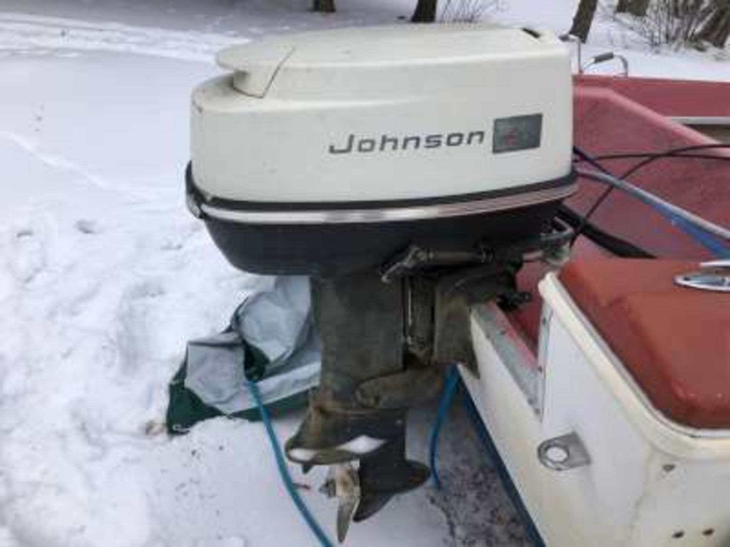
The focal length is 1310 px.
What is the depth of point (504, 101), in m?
2.685
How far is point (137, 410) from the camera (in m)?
3.468
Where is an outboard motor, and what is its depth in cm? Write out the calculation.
Position in the image: (384, 207)
Edges: (340, 535), (410, 28)
Size in pixels = sqrt((410 - 340)**2 + (535 - 28)**2) = 512 px
True size ~ 106.0 cm
Depth = focal length * true size / size in pixels = 1310 * 106.0 / 512 = 271.2 cm
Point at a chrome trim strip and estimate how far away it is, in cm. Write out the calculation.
Position in the image: (390, 211)
Edges: (203, 211), (576, 188)
Size in pixels = sqrt((576 - 203)**2 + (211 - 188)**2) = 374 px
True size ~ 76.4 cm
Depth = focal length * true size / size in pixels = 1310 * 76.4 / 374 = 267.6 cm
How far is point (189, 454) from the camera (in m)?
3.352
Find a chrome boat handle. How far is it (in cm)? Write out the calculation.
Position in the image: (564, 453)
Edges: (537, 453), (587, 452)
Size in pixels = sqrt((587 - 537)**2 + (453 - 452)**2) = 50 px
True size ~ 9.0 cm
Depth = focal length * true size / size in pixels = 1310 * 9.0 / 50 = 235.8 cm
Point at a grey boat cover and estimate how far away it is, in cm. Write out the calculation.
Position in the image: (253, 356)
Edges: (168, 427), (310, 309)
Size in pixels = sqrt((310 - 168)**2 + (427 - 309)**2) = 185 px
True size ~ 50.0 cm
Depth = focal length * true size / size in pixels = 1310 * 50.0 / 185 = 354.1 cm
